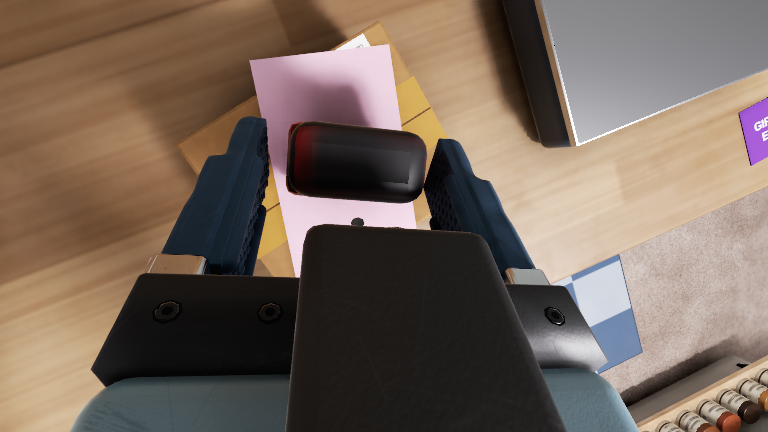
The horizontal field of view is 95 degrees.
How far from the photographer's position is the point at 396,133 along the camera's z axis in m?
0.124

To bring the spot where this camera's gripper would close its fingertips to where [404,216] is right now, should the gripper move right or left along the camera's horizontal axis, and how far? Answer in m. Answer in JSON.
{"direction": "right", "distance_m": 0.026}

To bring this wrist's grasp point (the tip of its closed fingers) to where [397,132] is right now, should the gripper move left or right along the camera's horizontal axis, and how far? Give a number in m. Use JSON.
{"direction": "right", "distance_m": 0.019}

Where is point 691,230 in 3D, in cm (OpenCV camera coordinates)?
(115.8, 5.5, 131.8)

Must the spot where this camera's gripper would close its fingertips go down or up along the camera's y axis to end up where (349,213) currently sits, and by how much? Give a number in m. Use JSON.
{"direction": "down", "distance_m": 0.025}

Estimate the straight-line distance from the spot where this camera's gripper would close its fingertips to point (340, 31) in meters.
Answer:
0.148

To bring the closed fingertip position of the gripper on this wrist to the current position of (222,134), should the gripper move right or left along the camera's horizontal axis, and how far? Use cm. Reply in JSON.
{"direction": "left", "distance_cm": 7.2}

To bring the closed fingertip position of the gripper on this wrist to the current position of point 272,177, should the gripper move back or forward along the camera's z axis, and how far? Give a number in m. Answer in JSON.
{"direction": "forward", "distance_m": 0.038}

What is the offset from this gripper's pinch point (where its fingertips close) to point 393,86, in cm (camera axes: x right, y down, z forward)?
(1.9, -4.6, 4.2)

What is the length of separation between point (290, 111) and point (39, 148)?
183mm

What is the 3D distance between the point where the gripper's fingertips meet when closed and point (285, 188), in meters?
0.057

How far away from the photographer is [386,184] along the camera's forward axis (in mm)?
123

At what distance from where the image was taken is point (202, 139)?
7.27 inches

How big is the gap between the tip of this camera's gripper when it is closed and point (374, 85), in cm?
6.1

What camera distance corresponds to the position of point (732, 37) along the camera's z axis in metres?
0.254

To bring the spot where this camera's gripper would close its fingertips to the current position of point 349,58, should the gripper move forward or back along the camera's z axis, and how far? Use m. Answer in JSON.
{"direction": "forward", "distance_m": 0.035}

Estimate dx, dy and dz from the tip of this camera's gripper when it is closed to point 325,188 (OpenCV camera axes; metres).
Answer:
(-0.006, 0.017, -0.035)

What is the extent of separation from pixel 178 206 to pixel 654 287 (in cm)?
161.2

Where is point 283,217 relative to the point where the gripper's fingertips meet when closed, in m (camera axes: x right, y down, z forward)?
(-0.042, 0.027, 0.041)

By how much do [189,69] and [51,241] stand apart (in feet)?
0.497
